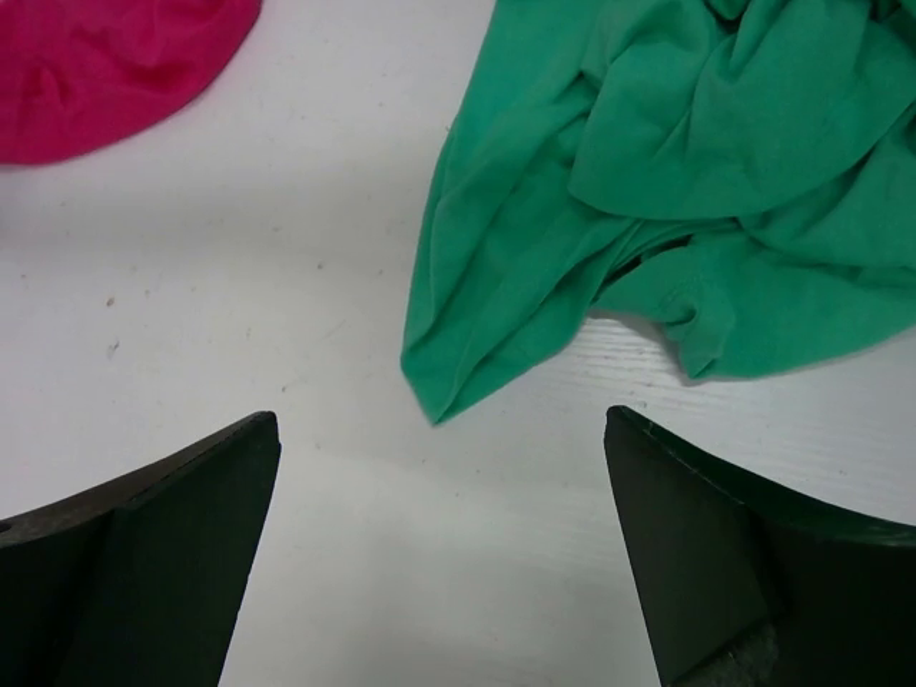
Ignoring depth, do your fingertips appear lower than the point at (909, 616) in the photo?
no
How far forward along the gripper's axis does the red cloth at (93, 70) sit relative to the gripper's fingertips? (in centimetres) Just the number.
26
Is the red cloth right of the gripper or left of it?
left
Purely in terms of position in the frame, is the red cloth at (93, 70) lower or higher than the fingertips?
higher
